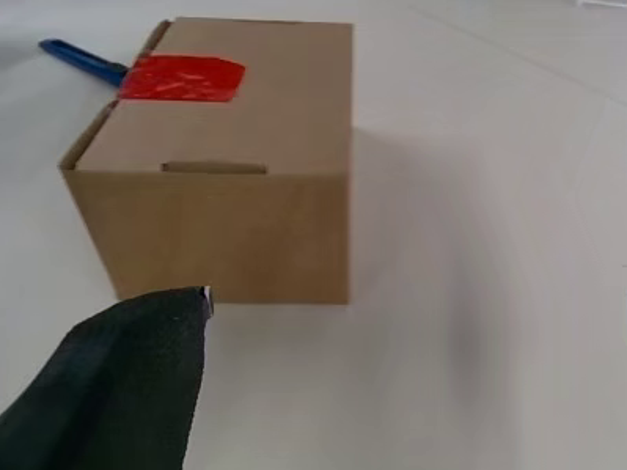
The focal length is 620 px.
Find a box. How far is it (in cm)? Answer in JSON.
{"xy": [222, 194], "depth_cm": 18.6}
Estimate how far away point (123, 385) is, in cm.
6.8
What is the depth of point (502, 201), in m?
0.291
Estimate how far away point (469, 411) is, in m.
0.197
